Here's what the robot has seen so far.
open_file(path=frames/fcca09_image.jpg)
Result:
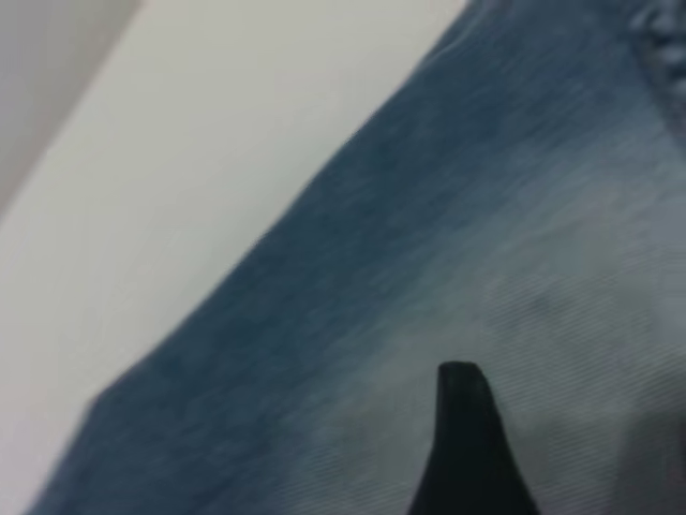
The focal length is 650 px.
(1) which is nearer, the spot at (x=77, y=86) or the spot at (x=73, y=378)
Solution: The spot at (x=73, y=378)
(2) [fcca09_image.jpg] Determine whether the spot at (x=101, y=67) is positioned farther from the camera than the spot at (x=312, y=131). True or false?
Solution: True
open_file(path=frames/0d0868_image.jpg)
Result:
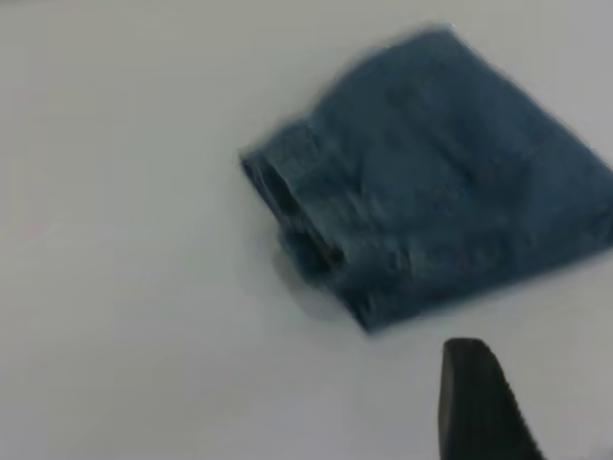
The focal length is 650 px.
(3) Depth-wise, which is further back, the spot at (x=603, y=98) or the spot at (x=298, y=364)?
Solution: The spot at (x=603, y=98)
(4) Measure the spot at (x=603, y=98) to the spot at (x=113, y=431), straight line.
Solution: About 50.9 centimeters
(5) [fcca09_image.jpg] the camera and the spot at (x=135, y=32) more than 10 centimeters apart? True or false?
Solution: True
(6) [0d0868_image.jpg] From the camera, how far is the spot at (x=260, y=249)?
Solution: About 50.2 centimeters
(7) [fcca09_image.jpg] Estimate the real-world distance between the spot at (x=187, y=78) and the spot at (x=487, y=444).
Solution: About 20.2 centimeters
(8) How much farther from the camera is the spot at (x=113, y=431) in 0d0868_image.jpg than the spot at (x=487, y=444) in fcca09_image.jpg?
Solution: 32.6 centimeters
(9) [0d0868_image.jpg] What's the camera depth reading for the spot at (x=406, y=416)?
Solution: About 43.5 centimeters
